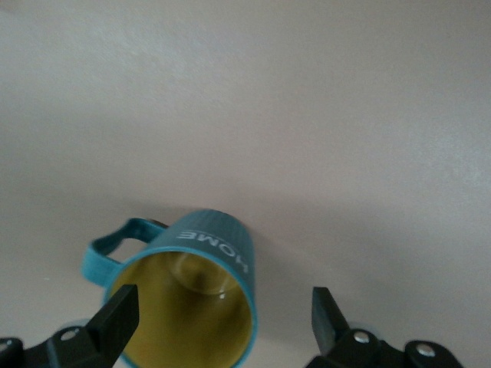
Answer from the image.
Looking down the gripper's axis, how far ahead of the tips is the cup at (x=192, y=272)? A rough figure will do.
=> 0.08 m more.
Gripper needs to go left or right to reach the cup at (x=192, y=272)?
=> I'd say left.
